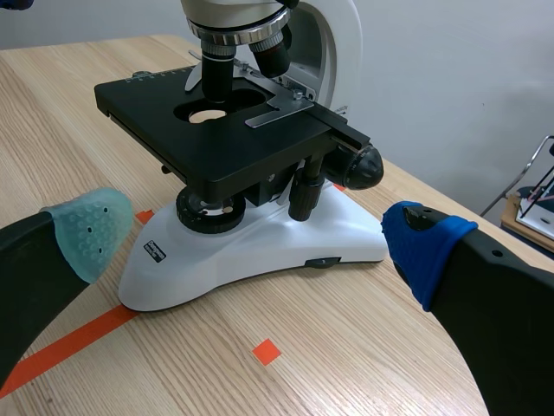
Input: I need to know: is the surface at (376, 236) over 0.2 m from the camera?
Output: Yes
